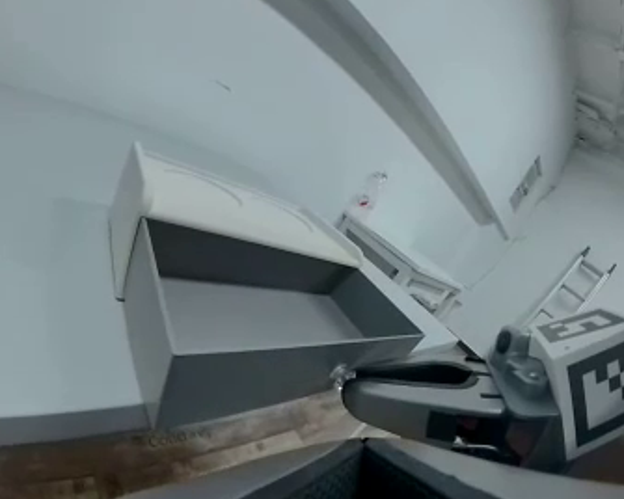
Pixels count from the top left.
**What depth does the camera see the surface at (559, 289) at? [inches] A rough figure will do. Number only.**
89

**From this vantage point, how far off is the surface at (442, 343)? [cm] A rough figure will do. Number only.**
43

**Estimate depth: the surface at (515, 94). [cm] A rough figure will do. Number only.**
150

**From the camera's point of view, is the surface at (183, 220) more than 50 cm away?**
no

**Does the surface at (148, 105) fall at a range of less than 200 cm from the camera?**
yes

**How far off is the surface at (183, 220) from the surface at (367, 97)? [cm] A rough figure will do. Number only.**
129

